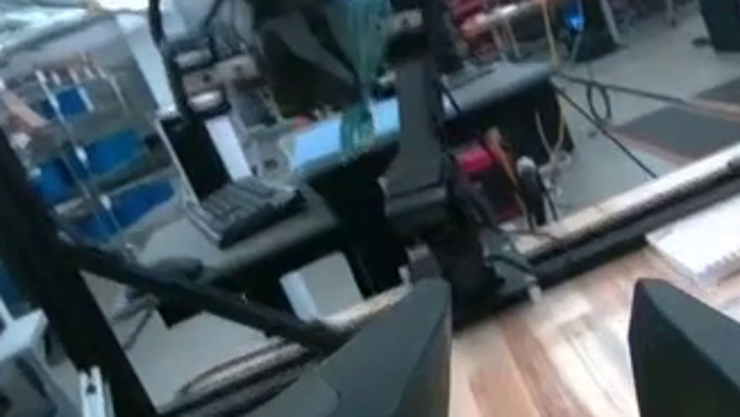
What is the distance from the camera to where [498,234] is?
82.4cm

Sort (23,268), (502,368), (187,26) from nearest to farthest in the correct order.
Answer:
(187,26), (502,368), (23,268)

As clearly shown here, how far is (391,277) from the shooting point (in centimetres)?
118.2

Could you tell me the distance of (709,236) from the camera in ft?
2.184

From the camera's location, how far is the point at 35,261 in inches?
28.19

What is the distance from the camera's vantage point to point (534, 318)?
2.269ft

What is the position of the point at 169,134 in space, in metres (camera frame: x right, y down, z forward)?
(-0.510, -0.192, 1.983)

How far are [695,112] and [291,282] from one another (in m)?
3.405

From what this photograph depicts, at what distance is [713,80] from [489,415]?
4.474 metres

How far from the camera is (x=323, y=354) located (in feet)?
2.521

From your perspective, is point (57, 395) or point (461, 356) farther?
point (57, 395)

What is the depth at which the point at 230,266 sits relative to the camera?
112.8 cm

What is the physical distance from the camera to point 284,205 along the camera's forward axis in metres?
1.241

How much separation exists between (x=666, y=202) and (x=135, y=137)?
503.9 centimetres

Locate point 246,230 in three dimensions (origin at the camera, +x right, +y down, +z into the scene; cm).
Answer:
(-19.6, 3.4, 123.9)

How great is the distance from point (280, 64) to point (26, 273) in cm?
38.3

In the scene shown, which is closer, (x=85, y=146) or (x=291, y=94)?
(x=291, y=94)

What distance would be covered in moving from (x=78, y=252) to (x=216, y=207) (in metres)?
0.723

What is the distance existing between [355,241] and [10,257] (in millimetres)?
529

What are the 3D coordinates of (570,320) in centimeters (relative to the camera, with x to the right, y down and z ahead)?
(18.5, 10.3, 66.1)

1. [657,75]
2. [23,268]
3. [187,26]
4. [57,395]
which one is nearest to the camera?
[187,26]

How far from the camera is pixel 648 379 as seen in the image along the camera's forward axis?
0.092m

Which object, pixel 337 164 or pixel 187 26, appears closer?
pixel 187 26
